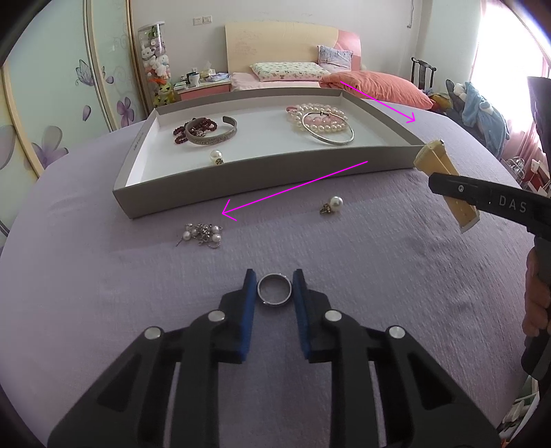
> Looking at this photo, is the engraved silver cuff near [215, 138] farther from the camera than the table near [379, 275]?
yes
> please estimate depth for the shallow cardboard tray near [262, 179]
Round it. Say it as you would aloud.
seventeen centimetres
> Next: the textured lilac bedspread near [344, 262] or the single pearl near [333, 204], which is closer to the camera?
the textured lilac bedspread
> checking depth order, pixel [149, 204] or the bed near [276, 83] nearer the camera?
pixel [149, 204]
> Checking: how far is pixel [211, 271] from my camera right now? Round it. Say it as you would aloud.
thirteen centimetres
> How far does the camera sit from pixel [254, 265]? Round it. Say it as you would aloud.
fourteen centimetres
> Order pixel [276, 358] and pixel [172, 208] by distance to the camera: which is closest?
pixel [276, 358]
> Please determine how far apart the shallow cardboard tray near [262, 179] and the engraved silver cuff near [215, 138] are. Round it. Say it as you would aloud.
ten centimetres
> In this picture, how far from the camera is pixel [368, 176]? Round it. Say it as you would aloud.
twenty centimetres
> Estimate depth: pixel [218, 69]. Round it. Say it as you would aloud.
one hundred sixty centimetres
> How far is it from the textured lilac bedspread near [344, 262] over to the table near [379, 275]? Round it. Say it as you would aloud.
three centimetres
